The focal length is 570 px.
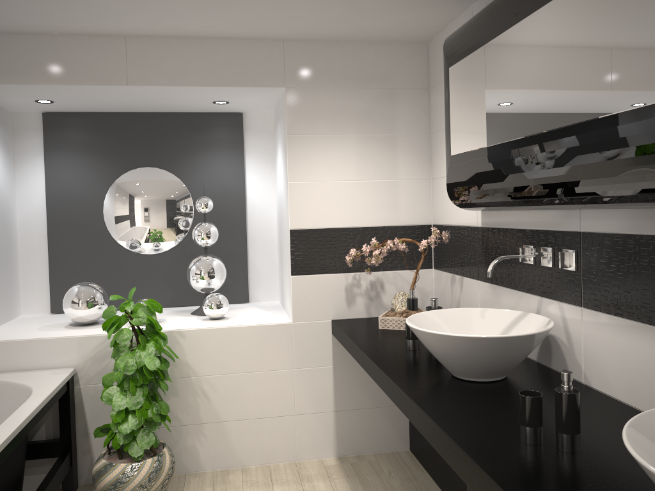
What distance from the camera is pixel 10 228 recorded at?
3774mm

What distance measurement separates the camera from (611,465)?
1.42m

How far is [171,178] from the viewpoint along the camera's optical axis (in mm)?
4030

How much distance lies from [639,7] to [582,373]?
129 cm

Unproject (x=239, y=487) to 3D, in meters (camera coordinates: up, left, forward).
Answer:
(-1.44, 0.48, 3.12)

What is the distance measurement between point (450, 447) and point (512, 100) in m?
1.18

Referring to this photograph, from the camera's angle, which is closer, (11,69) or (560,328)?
(560,328)

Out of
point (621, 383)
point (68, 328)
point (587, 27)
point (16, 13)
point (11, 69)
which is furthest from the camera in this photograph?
point (68, 328)

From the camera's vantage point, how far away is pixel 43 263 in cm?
393

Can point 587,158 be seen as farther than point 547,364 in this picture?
No

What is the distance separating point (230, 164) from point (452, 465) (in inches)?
116

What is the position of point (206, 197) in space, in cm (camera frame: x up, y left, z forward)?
(19, 80, 376)

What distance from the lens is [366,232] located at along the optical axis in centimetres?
346

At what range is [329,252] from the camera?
3.42 meters

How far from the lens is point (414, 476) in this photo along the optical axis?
10.5 ft

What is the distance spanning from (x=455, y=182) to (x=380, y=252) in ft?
3.30

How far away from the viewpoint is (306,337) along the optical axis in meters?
3.41

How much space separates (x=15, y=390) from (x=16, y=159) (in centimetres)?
171

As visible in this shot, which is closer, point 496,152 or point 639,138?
point 639,138

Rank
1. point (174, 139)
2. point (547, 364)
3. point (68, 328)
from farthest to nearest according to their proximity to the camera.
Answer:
point (174, 139)
point (68, 328)
point (547, 364)

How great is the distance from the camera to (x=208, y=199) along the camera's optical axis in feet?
12.3

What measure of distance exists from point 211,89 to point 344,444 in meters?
2.29

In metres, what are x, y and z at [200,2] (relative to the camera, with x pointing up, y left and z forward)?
(1.08, 0.61, 2.73)
